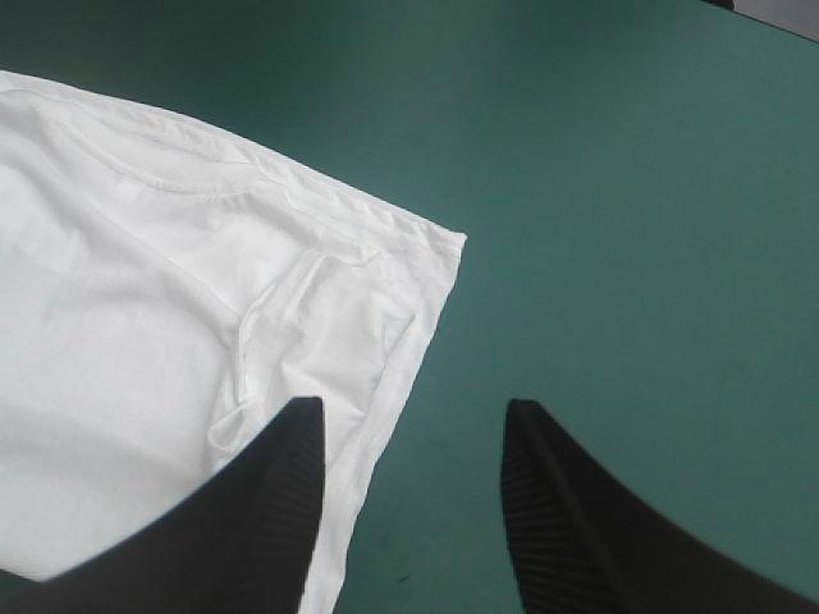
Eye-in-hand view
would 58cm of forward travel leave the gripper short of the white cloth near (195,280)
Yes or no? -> No.
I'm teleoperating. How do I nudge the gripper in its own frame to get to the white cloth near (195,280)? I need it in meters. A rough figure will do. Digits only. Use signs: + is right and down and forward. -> -0.14, 0.08, 0.29
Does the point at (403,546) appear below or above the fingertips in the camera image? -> Below.
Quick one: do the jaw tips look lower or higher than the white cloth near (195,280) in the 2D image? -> Lower.
